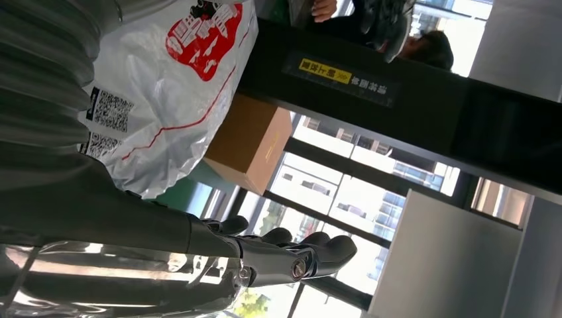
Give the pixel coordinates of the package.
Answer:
(171, 80)

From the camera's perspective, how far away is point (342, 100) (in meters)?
0.461

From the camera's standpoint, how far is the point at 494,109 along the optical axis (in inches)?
16.65

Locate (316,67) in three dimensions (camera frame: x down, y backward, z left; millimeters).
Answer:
(-160, -478, -61)

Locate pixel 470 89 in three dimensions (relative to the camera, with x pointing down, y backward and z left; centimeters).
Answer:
(-11.2, -43.4, -29.2)

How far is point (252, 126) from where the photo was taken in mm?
535

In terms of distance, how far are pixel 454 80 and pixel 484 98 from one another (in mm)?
51

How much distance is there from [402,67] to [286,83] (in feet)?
0.620

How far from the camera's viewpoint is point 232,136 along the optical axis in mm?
533

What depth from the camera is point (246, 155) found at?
527 mm

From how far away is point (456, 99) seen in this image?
43.5 centimetres

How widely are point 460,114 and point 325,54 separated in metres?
0.231

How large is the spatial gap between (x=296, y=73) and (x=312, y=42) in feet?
0.202

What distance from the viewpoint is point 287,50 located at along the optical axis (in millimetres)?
490

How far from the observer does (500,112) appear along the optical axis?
0.420 m
